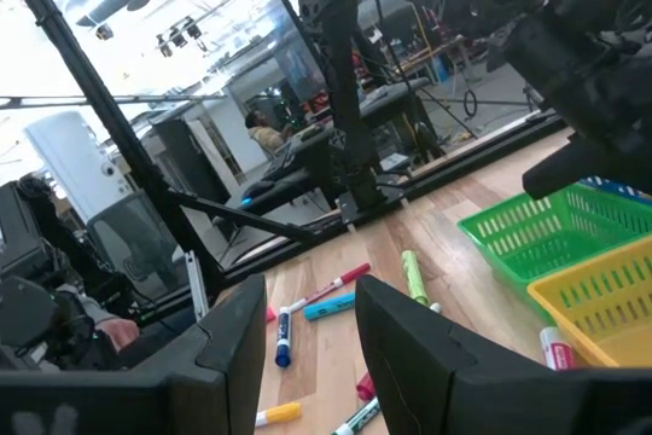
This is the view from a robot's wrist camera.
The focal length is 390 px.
Q1. How far in the gripper's pointing direction does the green marker seen at 366,416 lie beyond the fingertips?
A: 149 mm B: 296 mm
A1. A

Q2. Could you work out how far sideways the hand must move to line up with the green marker seen at 366,416?
A: right: 66 mm B: left: 66 mm
A2. A

Q3. Aligning with the orange highlighter. Lateral correction? Vertical correction?
A: left: 1 mm, up: 251 mm B: left: 1 mm, down: 251 mm
A3. B

